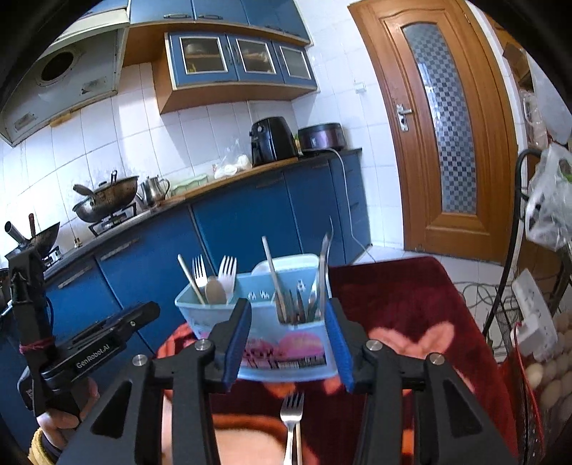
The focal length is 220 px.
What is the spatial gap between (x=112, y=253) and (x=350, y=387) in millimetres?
726

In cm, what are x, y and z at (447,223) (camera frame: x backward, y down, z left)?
(-115.5, -16.4, -106.2)

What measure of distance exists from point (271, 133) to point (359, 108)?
694 mm

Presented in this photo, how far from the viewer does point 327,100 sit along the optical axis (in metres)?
1.37

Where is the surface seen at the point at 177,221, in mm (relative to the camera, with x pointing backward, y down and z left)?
(-681, -91, 371)

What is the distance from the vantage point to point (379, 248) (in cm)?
164.4

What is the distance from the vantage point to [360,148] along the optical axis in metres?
1.39

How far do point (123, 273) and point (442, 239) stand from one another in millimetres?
1724

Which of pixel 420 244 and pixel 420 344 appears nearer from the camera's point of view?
pixel 420 344

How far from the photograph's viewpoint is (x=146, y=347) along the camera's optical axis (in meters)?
0.63

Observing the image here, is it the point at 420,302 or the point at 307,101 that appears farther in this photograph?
the point at 307,101

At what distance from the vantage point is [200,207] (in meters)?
0.73

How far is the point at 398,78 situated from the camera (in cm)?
91.7

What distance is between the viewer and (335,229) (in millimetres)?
1320

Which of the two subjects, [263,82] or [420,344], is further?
[263,82]

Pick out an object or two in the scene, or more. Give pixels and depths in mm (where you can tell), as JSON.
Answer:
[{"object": "power strip", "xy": [532, 315]}, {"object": "loose metal fork", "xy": [291, 411], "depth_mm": 200}, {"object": "caddy", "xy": [286, 339], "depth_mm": 227}]

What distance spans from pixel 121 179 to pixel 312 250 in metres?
0.99

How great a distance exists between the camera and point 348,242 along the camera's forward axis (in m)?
1.45
